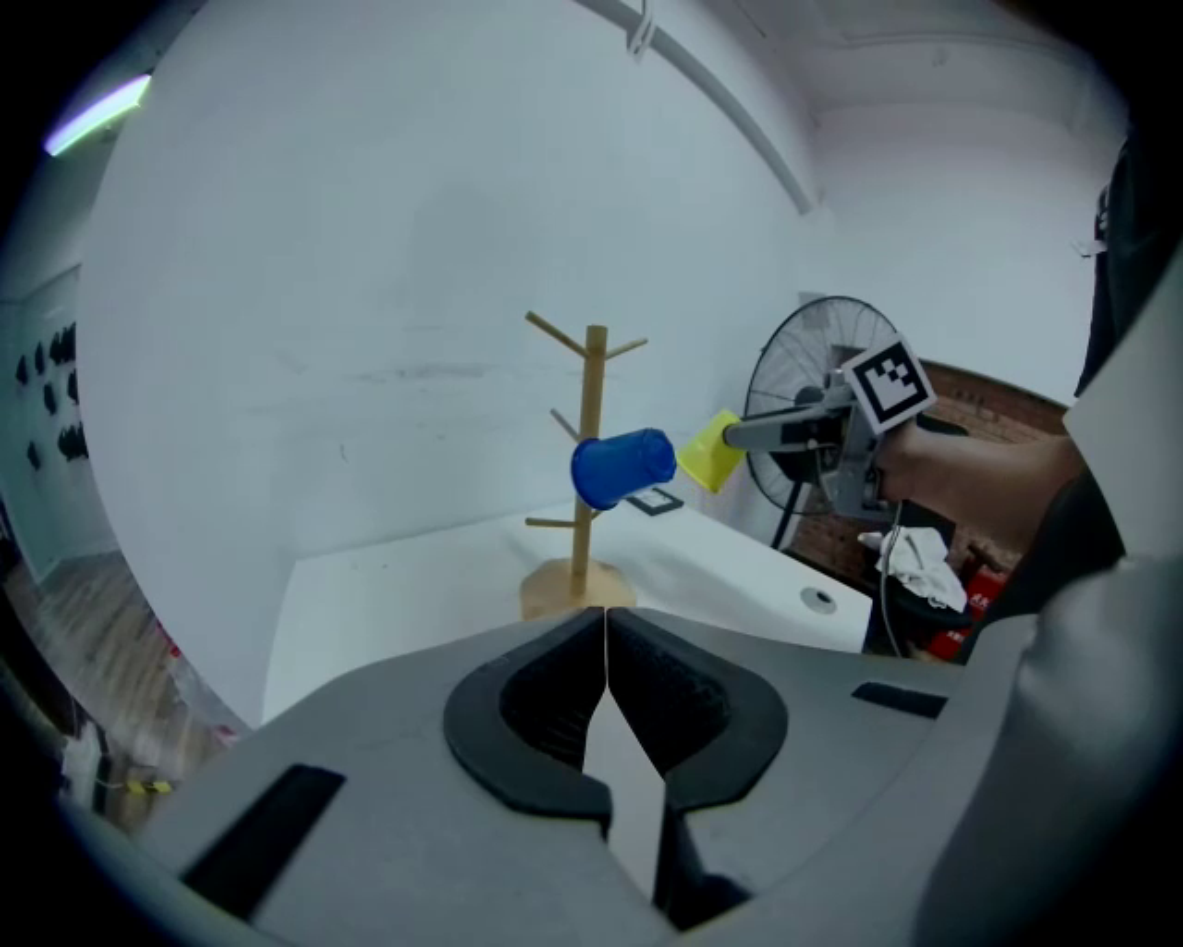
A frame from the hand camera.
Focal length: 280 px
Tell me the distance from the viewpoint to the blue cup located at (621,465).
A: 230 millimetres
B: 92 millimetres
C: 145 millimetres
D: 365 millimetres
A

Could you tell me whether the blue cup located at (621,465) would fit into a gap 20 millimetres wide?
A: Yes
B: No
B

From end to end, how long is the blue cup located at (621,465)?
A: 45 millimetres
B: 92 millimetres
B

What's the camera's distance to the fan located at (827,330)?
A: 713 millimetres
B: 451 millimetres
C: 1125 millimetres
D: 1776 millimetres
A

